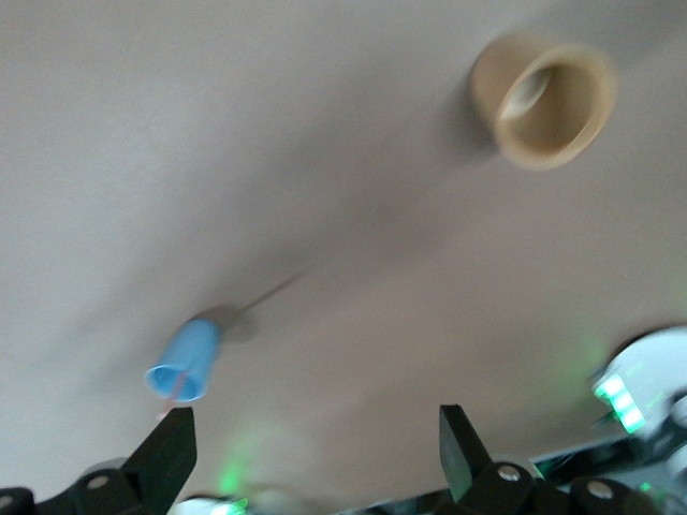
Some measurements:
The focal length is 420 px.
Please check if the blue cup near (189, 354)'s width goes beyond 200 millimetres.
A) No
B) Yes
A
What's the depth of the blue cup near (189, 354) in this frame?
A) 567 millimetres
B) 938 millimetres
A
